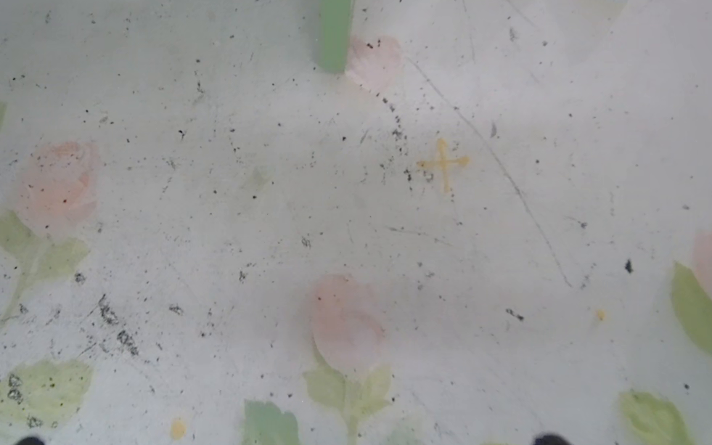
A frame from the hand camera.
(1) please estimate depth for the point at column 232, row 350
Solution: 228 mm
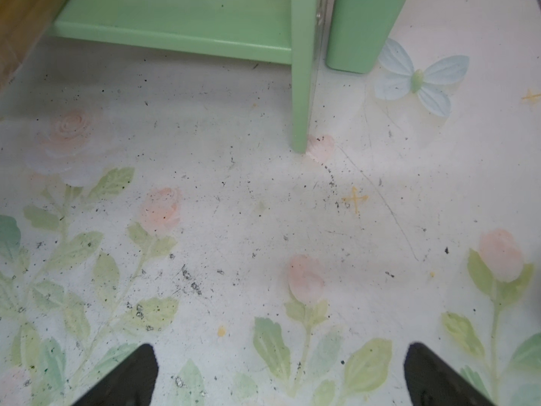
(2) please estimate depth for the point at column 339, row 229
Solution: 249 mm
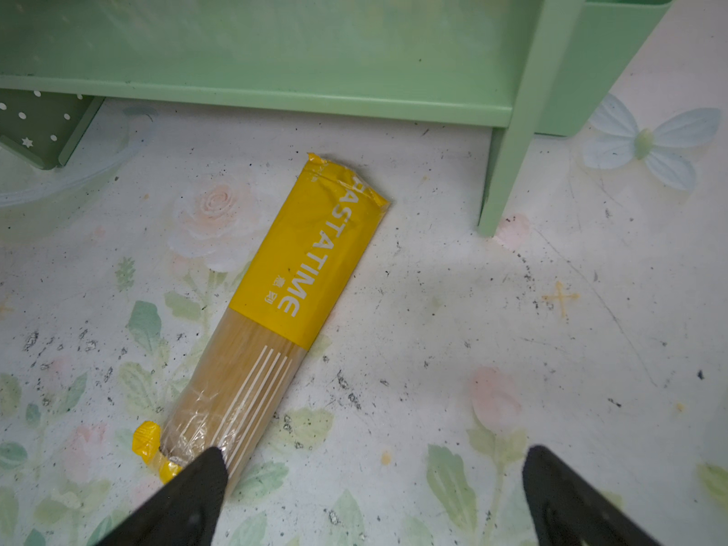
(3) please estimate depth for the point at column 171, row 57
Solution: 204 mm
